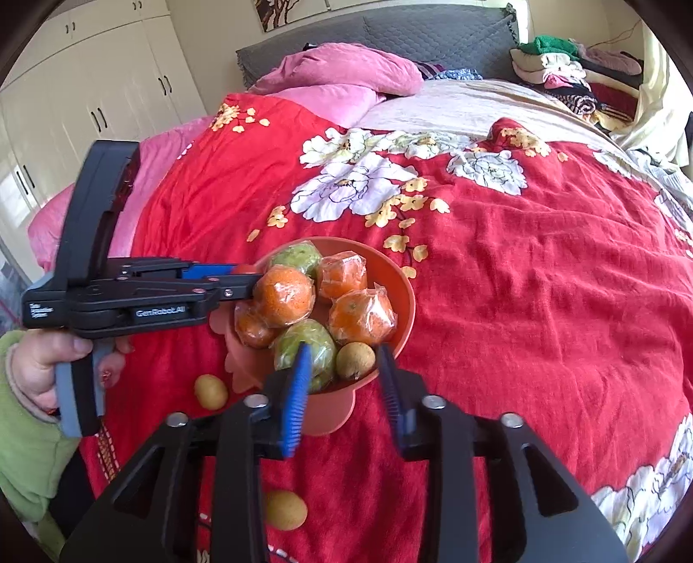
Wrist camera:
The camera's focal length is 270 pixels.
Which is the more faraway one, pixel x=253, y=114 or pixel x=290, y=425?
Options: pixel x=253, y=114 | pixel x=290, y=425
pixel x=253, y=114
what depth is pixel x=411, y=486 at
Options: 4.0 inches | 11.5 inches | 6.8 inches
4.0 inches
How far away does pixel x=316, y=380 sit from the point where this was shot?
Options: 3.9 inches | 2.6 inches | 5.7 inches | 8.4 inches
5.7 inches
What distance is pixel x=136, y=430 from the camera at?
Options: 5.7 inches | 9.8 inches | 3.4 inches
5.7 inches
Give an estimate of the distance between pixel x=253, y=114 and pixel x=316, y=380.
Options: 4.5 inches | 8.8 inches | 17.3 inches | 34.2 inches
17.3 inches
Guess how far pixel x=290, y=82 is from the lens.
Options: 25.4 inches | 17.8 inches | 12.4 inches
25.4 inches
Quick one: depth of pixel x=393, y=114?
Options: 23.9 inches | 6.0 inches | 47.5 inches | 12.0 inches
23.9 inches
